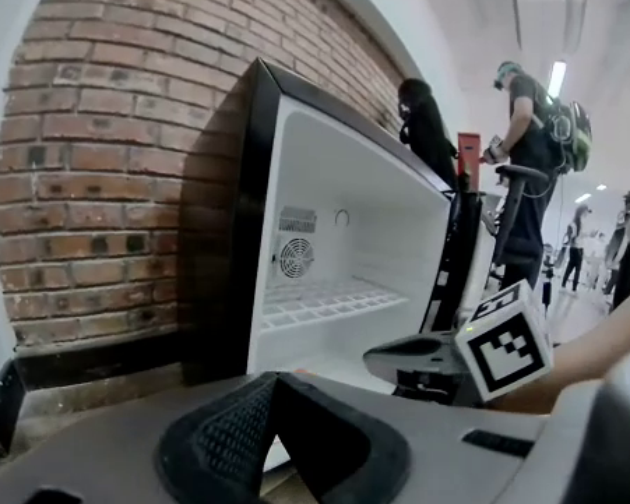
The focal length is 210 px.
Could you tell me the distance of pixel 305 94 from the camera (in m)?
0.138

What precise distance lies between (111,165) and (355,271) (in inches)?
23.24

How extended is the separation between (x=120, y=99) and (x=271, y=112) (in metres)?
0.430

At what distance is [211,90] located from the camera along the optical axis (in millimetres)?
402

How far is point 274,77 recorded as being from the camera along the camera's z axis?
120mm

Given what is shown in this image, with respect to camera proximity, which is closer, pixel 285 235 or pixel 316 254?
pixel 285 235

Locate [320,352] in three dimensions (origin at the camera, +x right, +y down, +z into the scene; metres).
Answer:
(0.021, 0.258, 0.510)

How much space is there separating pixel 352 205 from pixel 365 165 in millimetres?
263

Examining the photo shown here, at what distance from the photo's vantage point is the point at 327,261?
486 mm

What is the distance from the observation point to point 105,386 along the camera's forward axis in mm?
264

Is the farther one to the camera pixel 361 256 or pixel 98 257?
pixel 361 256

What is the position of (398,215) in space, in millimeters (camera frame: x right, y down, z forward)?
(181, -79, 454)

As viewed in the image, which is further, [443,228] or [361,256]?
[361,256]

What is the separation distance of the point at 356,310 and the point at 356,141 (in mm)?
228

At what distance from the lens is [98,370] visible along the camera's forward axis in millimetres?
274

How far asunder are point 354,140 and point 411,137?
3.267 ft

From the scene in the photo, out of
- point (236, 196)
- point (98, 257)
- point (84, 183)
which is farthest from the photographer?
point (98, 257)

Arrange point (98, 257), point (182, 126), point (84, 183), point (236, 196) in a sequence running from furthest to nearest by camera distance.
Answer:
1. point (182, 126)
2. point (98, 257)
3. point (84, 183)
4. point (236, 196)

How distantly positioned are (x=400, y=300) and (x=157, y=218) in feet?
1.707

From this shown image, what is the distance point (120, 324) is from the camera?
326mm

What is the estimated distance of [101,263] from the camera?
288mm

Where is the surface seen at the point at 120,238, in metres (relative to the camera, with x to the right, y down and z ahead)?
(-0.385, -0.037, 0.315)

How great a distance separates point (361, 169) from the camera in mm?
269
